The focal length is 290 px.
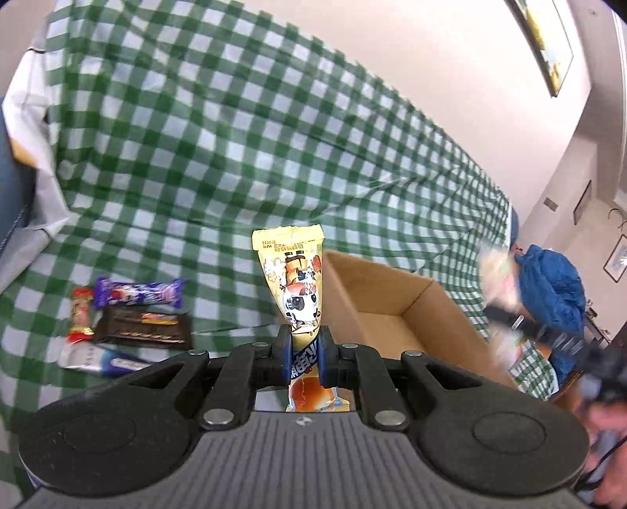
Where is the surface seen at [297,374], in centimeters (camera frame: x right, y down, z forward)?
(-0.5, 5.6, 13.7)

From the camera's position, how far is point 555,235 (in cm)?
241.1

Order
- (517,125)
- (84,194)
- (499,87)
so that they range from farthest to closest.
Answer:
(517,125) → (499,87) → (84,194)

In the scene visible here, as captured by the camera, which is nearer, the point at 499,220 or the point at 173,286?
the point at 173,286

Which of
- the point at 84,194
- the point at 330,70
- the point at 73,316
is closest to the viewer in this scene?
the point at 73,316

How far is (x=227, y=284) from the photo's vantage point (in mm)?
434

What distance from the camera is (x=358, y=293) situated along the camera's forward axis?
46.9 centimetres

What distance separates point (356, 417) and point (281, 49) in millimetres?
576

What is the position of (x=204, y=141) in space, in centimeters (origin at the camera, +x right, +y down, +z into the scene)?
(-16.2, -19.1, 41.6)

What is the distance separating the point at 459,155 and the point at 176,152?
830 millimetres

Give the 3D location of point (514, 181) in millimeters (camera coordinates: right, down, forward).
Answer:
(1183, -461, 1306)

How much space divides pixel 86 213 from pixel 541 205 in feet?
11.519

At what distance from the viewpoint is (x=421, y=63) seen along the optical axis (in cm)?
68.1

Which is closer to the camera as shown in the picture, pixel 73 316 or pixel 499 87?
pixel 73 316

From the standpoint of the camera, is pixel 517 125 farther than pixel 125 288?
Yes

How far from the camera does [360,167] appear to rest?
62.6 centimetres

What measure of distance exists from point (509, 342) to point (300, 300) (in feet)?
0.712

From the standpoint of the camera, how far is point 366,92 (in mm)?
561

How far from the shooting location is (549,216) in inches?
89.97

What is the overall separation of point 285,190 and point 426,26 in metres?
0.698

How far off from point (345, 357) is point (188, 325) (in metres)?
0.274

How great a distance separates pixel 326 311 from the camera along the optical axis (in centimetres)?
33.9

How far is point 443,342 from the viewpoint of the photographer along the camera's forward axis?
48.1 cm
